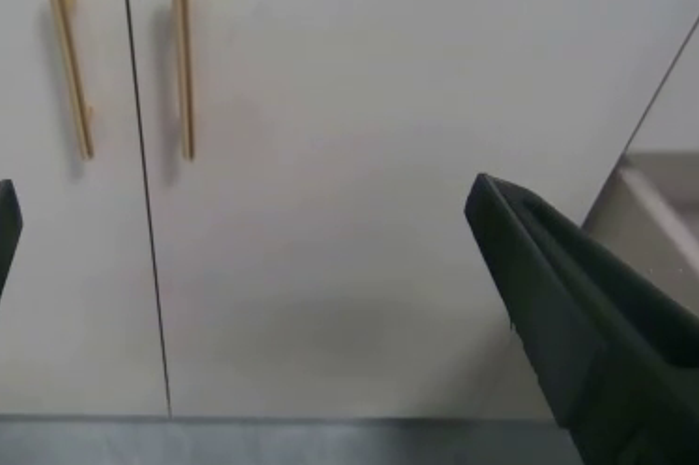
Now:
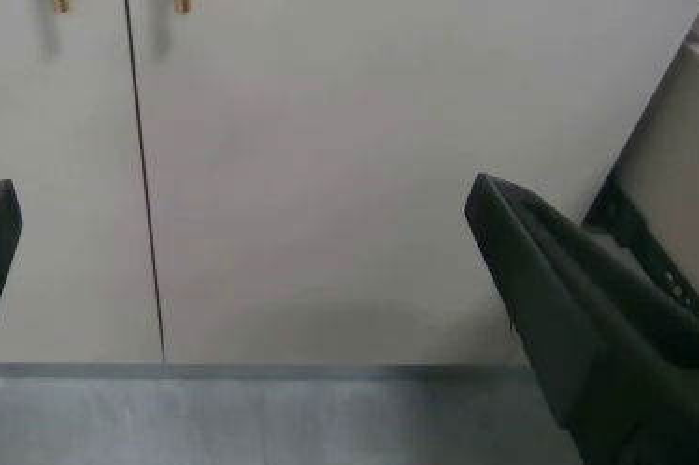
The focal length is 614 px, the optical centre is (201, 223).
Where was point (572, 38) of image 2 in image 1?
[521, 168]
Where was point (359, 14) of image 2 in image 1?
[339, 151]
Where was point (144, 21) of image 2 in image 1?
[156, 156]
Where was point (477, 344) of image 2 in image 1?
[451, 400]
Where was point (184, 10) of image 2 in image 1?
[190, 155]
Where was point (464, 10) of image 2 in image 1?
[427, 148]
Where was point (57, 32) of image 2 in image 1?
[81, 164]
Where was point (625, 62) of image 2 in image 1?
[567, 185]
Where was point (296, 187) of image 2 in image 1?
[286, 278]
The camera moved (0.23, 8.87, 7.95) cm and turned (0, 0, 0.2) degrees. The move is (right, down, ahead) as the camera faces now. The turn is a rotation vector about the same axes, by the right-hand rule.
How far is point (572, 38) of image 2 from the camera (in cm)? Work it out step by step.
Match in image 1: (521, 168)
Lens distortion: small
Without the rotation = (521, 168) rotated by (0, 0, -0.2) degrees = (521, 167)
Disparity in y = 167 - 38 = 129 px
Pixels from centre = 167 - 223 = -56 px
Depth = (focal length * move down - pixels from centre * move ahead) / disparity = (614 * 8.87 - (-56) * 7.95) / 129 = (5446.18 - (-445.2)) / 129 = 5891.38 / 129 = 45.7 cm
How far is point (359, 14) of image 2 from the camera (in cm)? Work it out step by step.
Match in image 1: (339, 151)
Lens distortion: small
Without the rotation = (339, 151) rotated by (0, 0, -0.2) degrees = (339, 151)
Disparity in y = 151 - 14 = 137 px
Pixels from centre = 151 - 223 = -72 px
Depth = (focal length * move down - pixels from centre * move ahead) / disparity = (614 * 8.87 - (-72) * 7.95) / 137 = (5446.18 - (-572.4)) / 137 = 6018.58 / 137 = 43.9 cm
